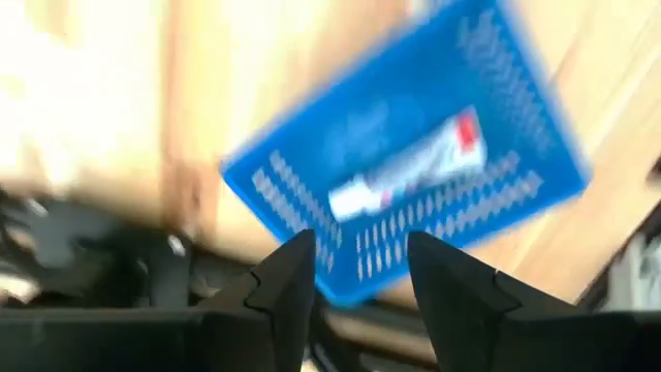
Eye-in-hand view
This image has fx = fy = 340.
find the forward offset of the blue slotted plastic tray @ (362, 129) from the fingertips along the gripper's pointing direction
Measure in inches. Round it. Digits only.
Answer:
5
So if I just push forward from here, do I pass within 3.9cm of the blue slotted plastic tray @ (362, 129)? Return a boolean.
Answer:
true
